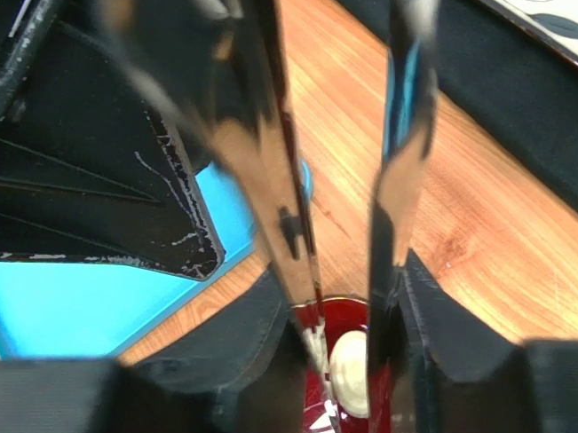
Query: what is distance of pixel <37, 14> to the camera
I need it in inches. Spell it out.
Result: Four inches
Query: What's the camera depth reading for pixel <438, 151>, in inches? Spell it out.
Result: Twelve inches
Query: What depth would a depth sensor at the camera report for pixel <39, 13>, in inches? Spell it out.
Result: Four inches
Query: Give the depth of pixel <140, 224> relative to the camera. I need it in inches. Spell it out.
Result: Six inches
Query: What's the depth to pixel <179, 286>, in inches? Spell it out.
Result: Twelve inches
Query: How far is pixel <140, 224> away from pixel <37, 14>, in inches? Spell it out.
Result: Three inches
